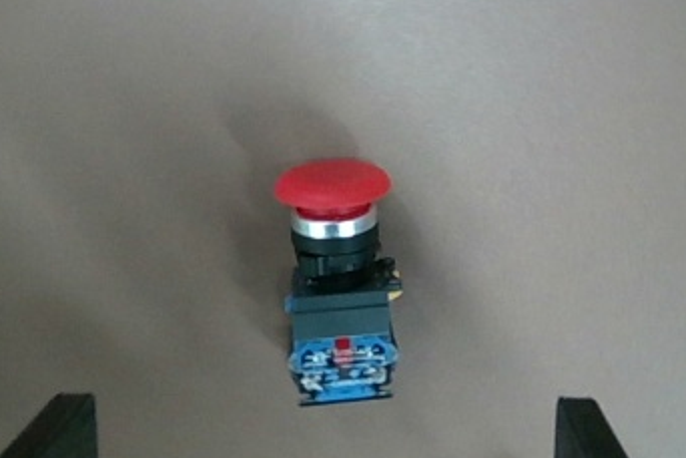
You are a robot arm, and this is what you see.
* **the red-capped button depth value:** 0.25 meters
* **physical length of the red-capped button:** 0.04 meters
